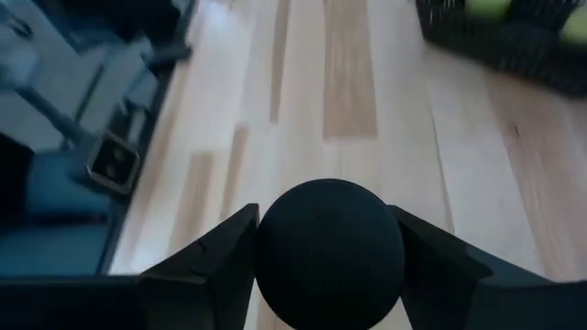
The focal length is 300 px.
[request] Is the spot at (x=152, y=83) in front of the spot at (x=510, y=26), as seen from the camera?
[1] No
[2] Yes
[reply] 1
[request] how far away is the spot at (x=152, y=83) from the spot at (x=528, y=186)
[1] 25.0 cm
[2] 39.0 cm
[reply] 2
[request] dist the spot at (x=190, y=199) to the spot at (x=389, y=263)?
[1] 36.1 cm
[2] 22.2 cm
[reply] 2
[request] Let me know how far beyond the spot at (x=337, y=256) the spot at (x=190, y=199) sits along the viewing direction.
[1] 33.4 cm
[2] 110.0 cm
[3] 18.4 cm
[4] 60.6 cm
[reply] 3
